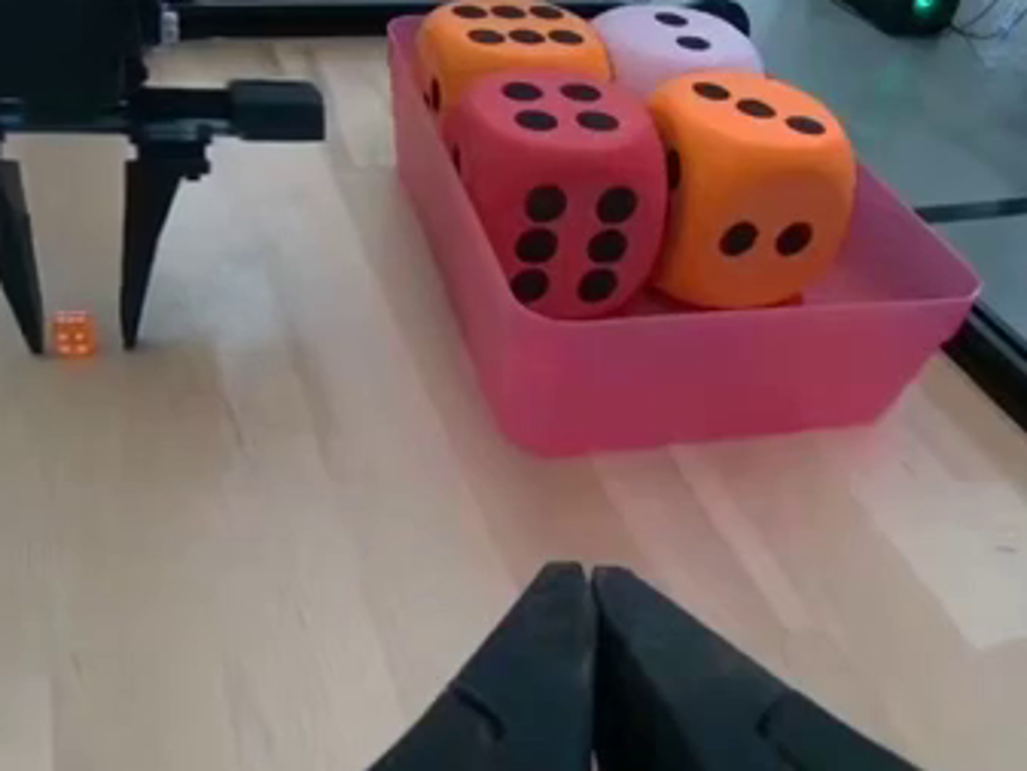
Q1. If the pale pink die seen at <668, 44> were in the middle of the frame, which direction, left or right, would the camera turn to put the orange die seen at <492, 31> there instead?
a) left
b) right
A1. a

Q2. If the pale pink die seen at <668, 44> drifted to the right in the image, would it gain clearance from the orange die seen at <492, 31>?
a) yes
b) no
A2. a

